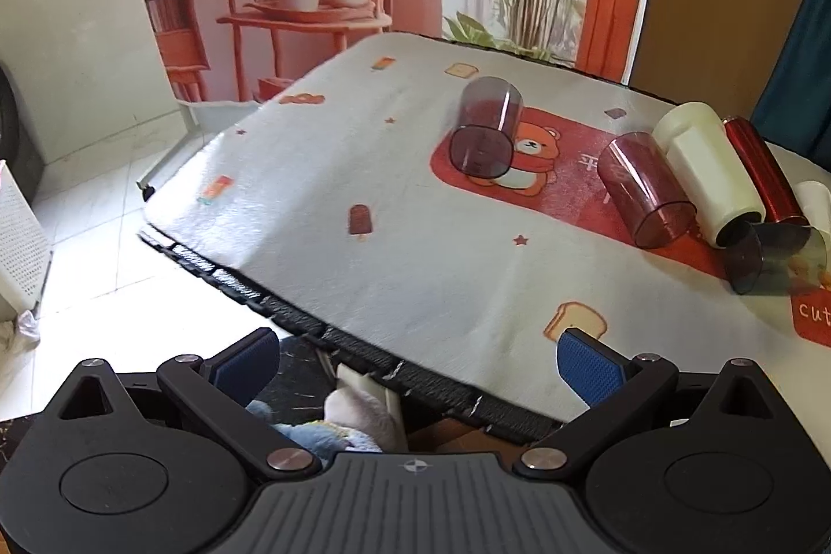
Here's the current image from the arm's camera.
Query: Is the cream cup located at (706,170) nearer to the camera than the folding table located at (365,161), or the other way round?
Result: the cream cup
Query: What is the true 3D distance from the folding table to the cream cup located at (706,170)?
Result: 0.341 metres
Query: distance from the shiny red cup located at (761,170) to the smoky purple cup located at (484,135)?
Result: 0.321 metres
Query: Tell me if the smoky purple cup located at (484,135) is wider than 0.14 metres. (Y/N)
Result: N
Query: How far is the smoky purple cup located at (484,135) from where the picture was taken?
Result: 0.385 metres
